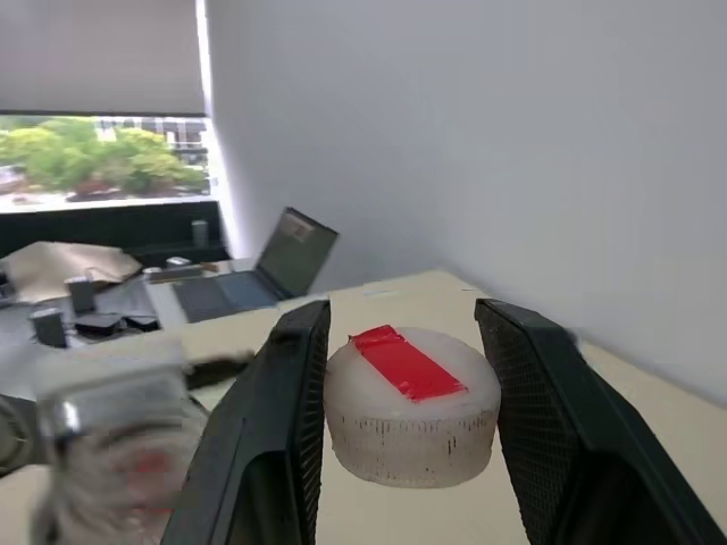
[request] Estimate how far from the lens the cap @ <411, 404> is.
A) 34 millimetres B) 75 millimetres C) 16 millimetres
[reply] B
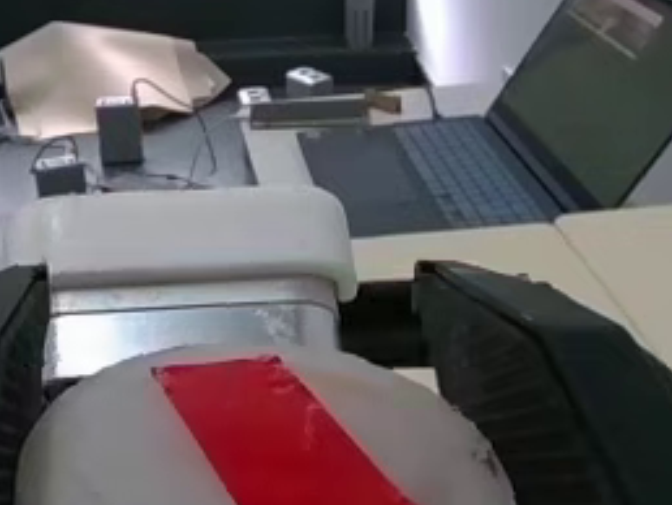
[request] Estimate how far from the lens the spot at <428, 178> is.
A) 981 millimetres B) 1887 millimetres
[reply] A
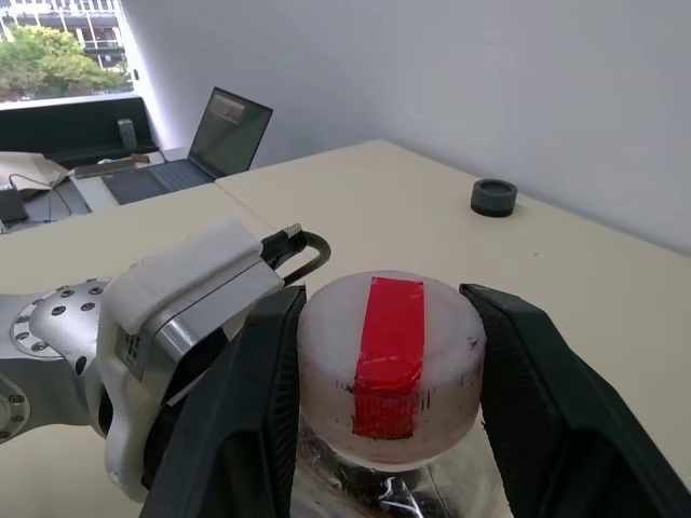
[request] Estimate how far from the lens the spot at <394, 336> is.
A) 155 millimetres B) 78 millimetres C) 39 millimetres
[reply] B
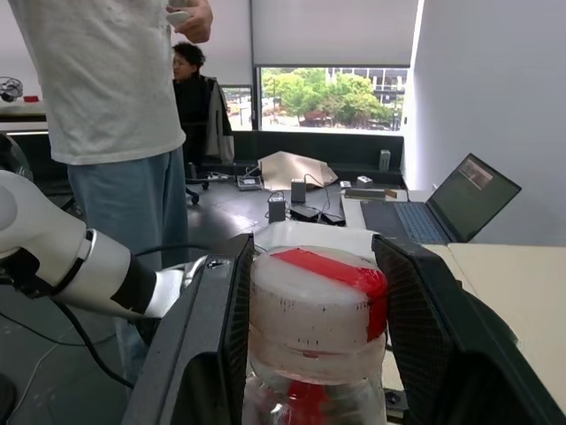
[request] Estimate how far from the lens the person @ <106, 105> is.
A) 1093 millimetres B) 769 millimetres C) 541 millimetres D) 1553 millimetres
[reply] B
